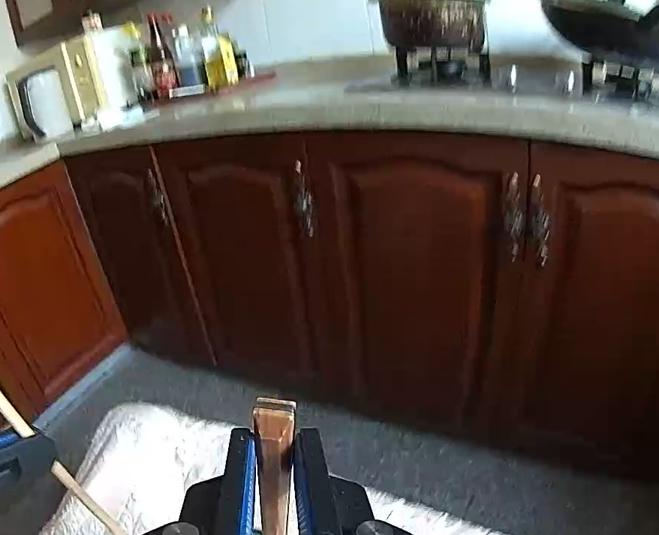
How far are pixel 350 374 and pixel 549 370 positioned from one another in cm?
47.3

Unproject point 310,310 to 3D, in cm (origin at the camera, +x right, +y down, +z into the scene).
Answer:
(-4.3, 9.8, 105.5)

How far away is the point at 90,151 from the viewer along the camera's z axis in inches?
43.00

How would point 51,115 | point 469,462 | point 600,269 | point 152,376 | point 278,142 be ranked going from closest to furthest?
point 600,269 < point 278,142 < point 469,462 < point 51,115 < point 152,376

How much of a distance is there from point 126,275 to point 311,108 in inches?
32.54

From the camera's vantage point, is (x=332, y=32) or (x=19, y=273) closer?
(x=19, y=273)

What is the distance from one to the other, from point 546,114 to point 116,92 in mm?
1227

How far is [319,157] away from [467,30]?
400 mm

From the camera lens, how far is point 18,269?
106.6cm

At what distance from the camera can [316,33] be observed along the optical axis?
1280 mm

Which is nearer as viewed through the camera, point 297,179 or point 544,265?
point 544,265

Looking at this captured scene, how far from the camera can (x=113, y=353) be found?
4.688 ft

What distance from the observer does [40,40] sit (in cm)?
143.4

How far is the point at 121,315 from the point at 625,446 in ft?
4.96

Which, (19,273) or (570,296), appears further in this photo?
(19,273)

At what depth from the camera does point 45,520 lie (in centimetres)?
90.6

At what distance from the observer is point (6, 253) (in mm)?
1027

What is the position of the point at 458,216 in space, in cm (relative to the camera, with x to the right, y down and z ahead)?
(22.8, -9.2, 79.3)

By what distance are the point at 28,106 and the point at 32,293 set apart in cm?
57.2

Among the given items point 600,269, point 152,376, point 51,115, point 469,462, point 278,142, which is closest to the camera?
point 600,269

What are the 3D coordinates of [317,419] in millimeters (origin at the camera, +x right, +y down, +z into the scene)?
(-26, 398, 1178)

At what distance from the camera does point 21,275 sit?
1076mm

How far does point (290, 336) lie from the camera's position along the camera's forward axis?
3.690ft
